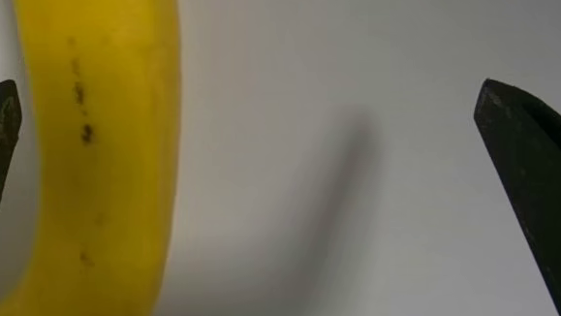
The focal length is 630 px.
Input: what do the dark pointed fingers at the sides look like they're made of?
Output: they look like they're made of dark, hard plastic or metal.
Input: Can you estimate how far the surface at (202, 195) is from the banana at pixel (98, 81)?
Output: 2.5 in
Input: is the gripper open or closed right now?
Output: it's open
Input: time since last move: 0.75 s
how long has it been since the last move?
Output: 0.75 s
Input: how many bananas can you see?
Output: there is one banana.
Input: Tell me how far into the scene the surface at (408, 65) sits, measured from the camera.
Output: 6.8 in
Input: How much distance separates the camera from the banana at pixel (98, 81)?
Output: 5.0 in
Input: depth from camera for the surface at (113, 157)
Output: 5.2 in
